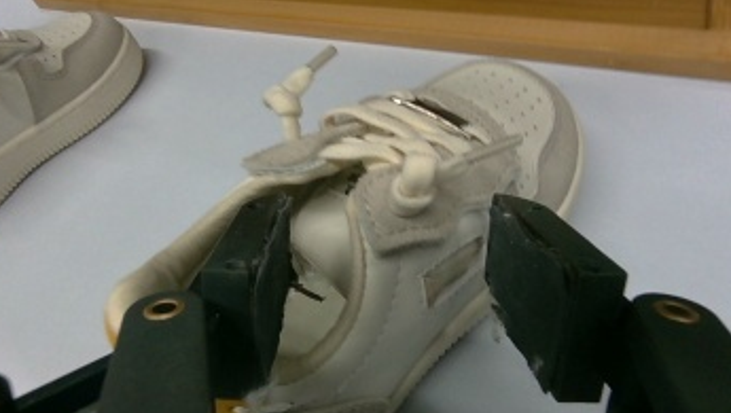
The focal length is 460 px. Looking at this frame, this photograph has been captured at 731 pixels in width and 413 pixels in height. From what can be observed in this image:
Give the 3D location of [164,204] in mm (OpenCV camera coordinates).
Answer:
(-88, -1, 198)

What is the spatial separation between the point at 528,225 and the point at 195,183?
0.159 metres

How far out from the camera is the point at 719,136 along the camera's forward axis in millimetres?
173

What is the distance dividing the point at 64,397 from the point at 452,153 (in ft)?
0.289

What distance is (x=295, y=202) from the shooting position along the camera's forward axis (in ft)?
0.351

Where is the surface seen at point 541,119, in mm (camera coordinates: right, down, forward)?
(56, -28, 147)

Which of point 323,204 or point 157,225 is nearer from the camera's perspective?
point 323,204

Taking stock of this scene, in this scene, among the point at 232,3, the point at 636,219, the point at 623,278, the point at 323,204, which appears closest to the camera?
the point at 623,278

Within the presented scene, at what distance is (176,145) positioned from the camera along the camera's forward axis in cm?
22.1

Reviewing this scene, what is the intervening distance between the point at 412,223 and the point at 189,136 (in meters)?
0.166

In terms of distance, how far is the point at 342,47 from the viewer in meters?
0.248

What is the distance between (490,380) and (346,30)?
18.9 centimetres

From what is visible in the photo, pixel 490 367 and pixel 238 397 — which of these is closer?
pixel 238 397

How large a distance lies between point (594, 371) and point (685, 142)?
13.9cm

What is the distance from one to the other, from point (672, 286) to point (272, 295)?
0.417 ft

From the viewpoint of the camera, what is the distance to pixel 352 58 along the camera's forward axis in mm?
241

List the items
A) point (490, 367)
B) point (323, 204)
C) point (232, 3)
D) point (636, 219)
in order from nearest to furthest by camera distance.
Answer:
1. point (323, 204)
2. point (490, 367)
3. point (636, 219)
4. point (232, 3)

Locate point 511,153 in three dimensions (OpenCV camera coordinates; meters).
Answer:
(0.039, -0.014, 0.125)

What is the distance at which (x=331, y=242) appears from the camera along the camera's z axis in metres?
0.096

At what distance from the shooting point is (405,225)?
0.304 feet

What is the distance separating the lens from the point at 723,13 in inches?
7.81

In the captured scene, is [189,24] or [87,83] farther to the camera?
[189,24]

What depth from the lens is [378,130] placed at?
0.392ft
